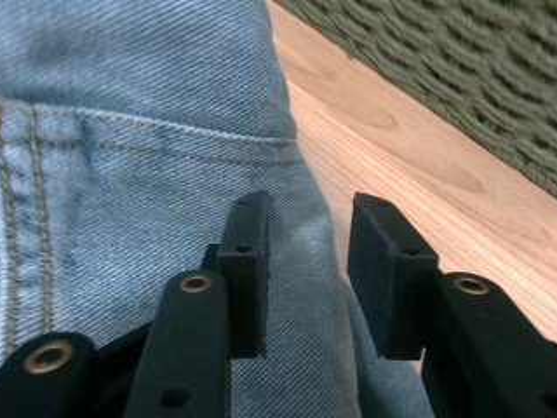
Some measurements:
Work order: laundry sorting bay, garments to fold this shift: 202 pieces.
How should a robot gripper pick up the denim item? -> Pinch a fold gently and lift slowly.
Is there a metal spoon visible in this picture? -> No, there is no metal spoon in view.
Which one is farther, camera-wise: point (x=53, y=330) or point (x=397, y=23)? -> Point (x=397, y=23).
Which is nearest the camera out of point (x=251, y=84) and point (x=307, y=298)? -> Point (x=307, y=298).
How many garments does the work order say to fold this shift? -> The work order says to fold 202 pieces.
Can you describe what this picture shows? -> Black gripper fingers hover over blue denim with visible stitching, lying on a pale wooden surface beside a greenish woven object.
